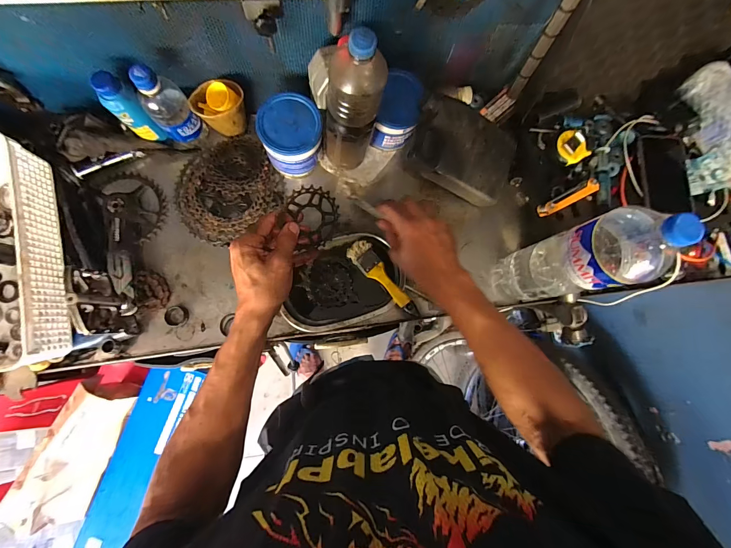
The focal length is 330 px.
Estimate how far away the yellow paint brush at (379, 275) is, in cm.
56.7
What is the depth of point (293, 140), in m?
0.524
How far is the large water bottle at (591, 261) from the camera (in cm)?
46.3
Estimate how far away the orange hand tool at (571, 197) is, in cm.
56.9
